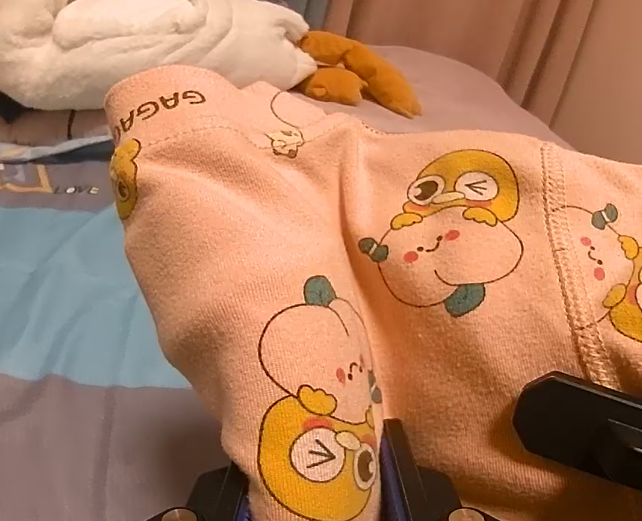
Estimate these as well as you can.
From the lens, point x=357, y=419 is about 3.4 inches away.
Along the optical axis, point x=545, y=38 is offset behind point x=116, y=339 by 28.4 inches.
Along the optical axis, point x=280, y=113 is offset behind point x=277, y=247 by 1.4 inches.
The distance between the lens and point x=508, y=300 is 4.0 inches.
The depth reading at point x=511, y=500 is 3.7 inches.
